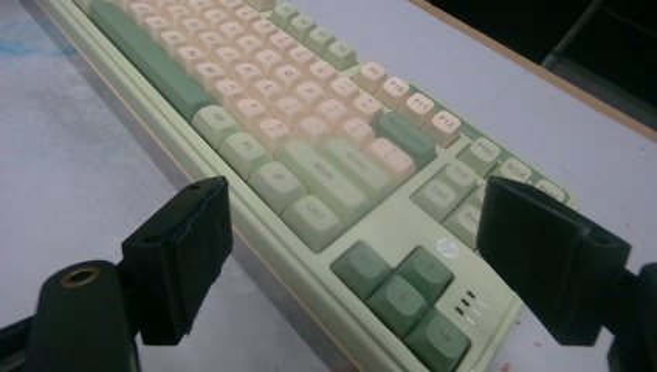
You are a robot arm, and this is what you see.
object width the Ctrl key at <310, 220>	2.2 cm
the green space bar at <185, 96> ↔ the Ctrl key at <310, 220> distance	9.4 cm
the green space bar at <185, 96> observed depth	17.1 cm
